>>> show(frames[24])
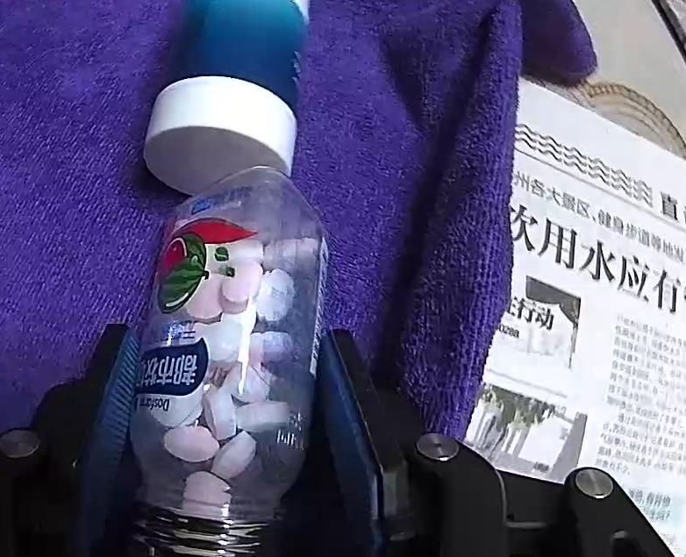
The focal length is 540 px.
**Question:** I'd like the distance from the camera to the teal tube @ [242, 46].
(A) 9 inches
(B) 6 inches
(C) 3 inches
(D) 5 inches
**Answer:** D

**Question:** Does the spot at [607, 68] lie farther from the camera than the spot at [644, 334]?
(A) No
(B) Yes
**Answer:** B

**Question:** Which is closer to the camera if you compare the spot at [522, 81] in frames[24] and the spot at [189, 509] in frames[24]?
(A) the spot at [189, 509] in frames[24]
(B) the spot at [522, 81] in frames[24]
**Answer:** A

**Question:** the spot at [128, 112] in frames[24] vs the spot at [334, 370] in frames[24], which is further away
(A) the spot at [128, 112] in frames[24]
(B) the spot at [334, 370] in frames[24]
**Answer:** A

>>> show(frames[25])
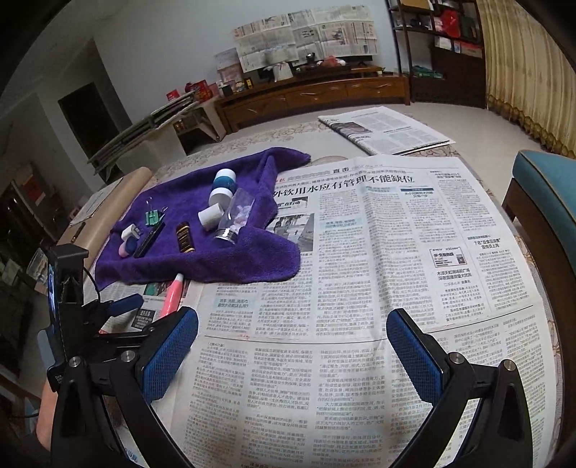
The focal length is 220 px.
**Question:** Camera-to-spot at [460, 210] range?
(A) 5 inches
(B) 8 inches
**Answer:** B

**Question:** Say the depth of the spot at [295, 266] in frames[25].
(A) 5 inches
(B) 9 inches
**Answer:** B

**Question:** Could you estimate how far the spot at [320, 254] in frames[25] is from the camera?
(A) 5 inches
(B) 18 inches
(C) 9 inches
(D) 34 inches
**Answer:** C

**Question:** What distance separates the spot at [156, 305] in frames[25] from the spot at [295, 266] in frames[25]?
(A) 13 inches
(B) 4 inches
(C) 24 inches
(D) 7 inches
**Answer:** D

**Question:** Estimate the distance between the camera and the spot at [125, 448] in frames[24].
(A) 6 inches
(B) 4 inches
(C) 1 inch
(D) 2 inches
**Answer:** B

